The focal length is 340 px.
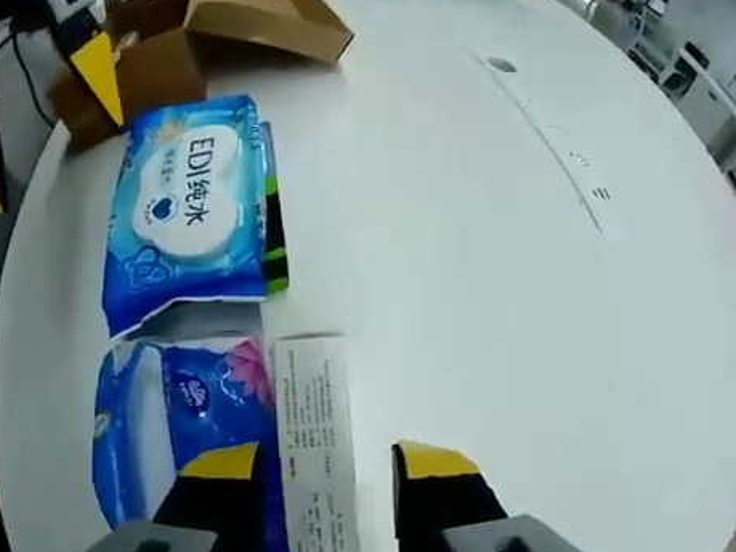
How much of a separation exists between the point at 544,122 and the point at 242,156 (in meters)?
0.307

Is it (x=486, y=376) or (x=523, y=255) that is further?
(x=523, y=255)

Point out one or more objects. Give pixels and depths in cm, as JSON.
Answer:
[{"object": "open brown cardboard shoe box", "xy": [215, 24], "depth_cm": 20.9}, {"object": "narrow white box", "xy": [316, 480], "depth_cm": 15.5}, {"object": "blue tissue pack", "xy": [172, 414], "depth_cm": 11.5}]

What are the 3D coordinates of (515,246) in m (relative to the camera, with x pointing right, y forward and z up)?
(0.108, 0.230, 0.023)

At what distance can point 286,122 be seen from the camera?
0.267 metres

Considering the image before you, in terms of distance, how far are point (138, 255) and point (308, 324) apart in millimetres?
112

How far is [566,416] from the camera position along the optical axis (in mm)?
180

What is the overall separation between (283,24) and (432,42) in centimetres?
22.0

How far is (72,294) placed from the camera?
186 mm

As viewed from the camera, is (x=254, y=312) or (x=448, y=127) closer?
(x=254, y=312)

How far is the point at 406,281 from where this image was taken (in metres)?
0.210

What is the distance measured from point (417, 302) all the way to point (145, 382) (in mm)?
157

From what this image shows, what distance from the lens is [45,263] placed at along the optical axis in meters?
0.195

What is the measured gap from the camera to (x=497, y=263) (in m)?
0.222

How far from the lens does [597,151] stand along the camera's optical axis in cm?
29.9

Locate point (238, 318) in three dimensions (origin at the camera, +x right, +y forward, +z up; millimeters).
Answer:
(-77, 189, -25)

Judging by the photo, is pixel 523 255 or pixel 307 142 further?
pixel 307 142

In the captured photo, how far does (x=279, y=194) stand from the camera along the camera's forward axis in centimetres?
23.2
